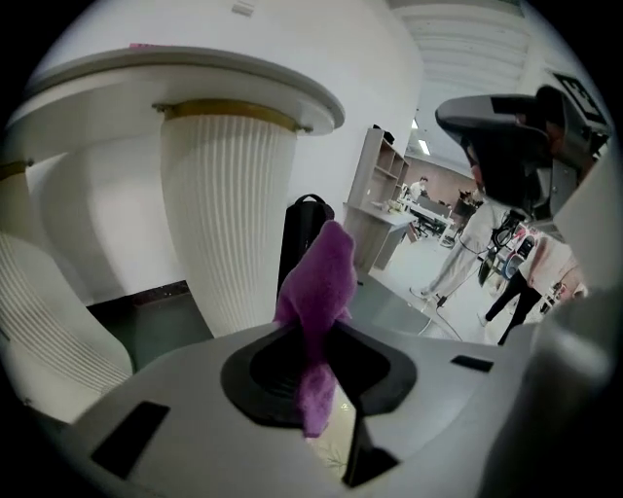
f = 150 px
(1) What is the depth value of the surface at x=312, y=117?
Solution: 176 mm
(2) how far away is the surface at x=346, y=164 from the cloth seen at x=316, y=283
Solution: 1047 mm
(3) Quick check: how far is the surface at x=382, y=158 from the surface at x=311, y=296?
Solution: 1465 mm
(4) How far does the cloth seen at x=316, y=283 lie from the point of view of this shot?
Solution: 90 mm
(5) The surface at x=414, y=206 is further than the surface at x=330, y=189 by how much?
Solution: 1891 mm
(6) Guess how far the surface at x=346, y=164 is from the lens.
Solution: 922 mm
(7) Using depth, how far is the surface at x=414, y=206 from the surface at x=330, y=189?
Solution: 2914 mm
